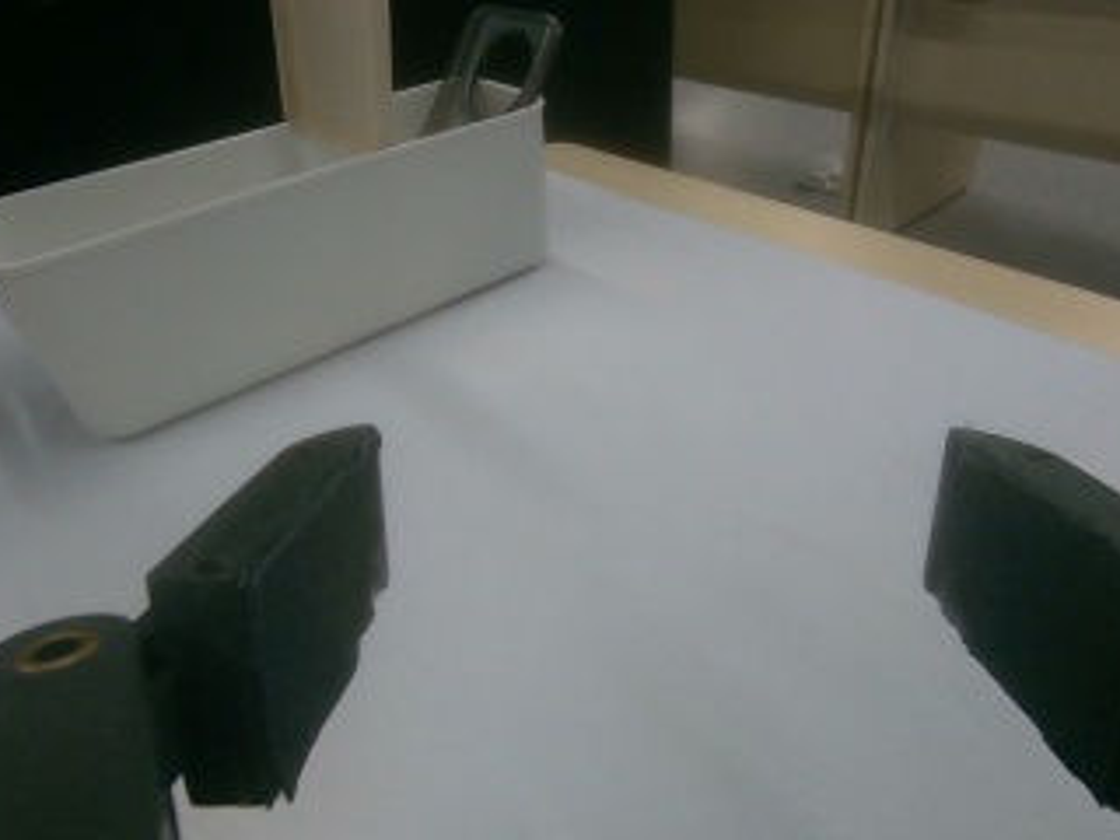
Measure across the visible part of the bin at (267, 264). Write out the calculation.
Real size ≈ 25.8 cm
Edges: (22, 332), (541, 139)
Size in the image = √((541 - 22)² + (332 - 139)²) = 554 px
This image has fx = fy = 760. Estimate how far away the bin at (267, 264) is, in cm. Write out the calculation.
Depth = focal length · real size / size in the image = 760 · 25.8 / 554 = 35.4 cm
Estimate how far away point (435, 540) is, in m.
0.29
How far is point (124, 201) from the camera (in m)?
0.38
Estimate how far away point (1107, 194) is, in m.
2.09
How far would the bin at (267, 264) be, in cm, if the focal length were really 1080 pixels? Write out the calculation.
Depth = focal length · real size / size in the image = 1080 · 25.8 / 554 = 50.3 cm
